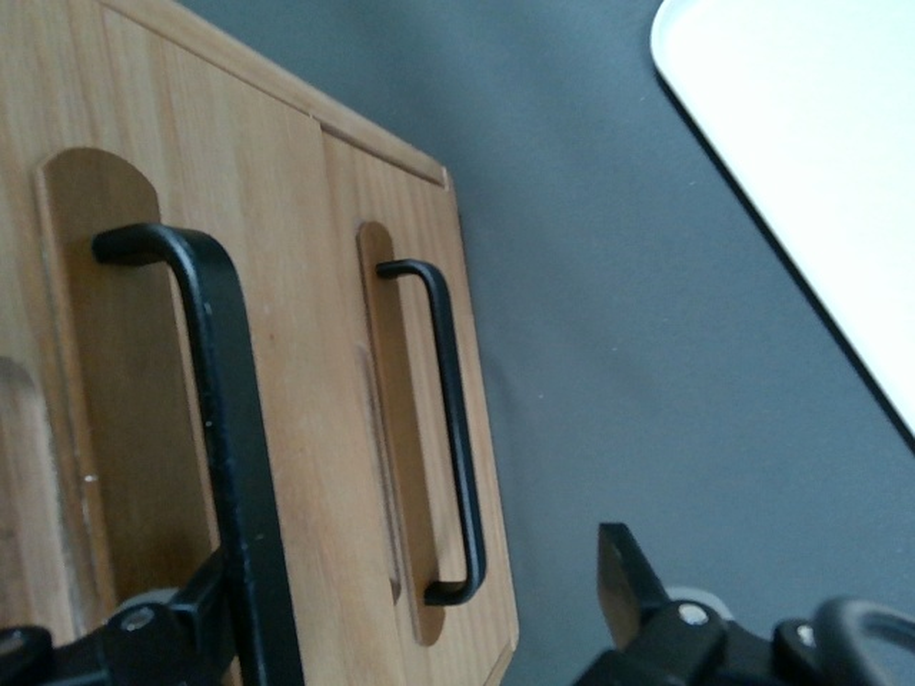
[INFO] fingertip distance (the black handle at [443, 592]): 5 inches
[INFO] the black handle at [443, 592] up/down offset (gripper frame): 3 inches down
